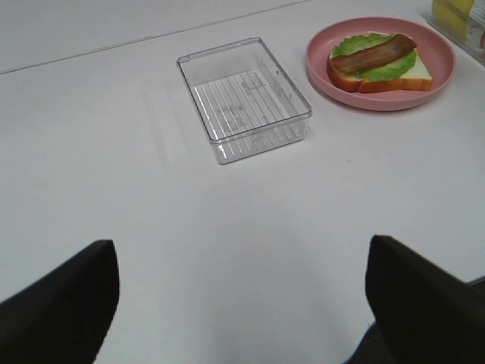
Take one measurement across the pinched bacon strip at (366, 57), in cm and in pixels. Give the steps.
True span ≈ 12.3 cm
Edges: (338, 68), (413, 41)
Span in the image = √((413 - 338)² + (68 - 41)²) = 80 px
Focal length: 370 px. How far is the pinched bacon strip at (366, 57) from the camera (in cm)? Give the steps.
Distance = focal length · true span / span in the image = 370 · 12.3 / 80 = 56.9 cm
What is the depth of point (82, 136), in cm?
52.3
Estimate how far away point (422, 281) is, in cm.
8.9
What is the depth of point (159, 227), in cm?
41.9
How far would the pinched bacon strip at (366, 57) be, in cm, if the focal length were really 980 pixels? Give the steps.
Distance = focal length · true span / span in the image = 980 · 12.3 / 80 = 150.7 cm
